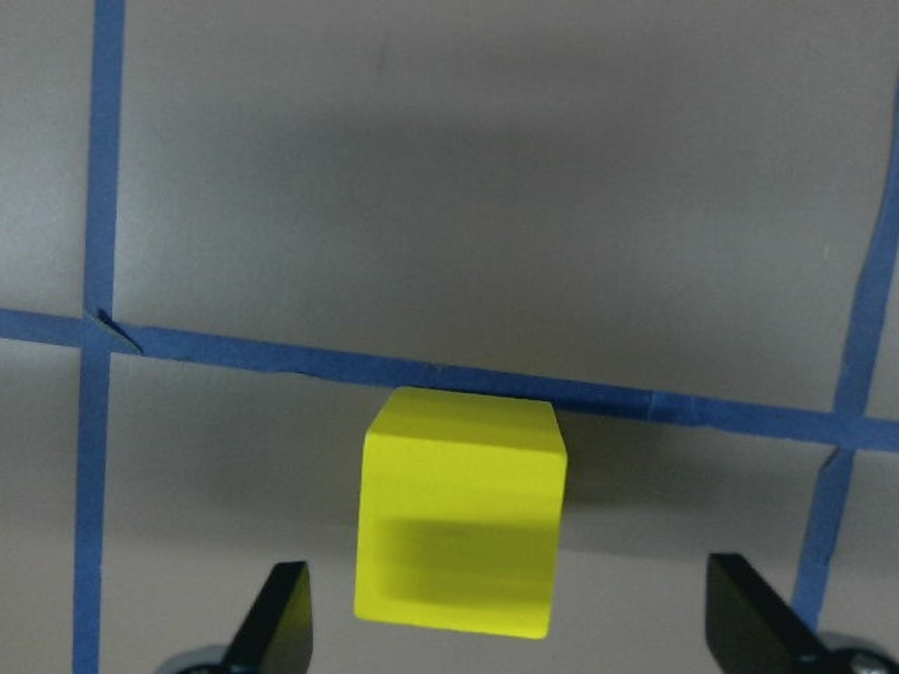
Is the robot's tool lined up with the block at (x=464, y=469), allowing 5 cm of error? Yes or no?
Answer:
yes
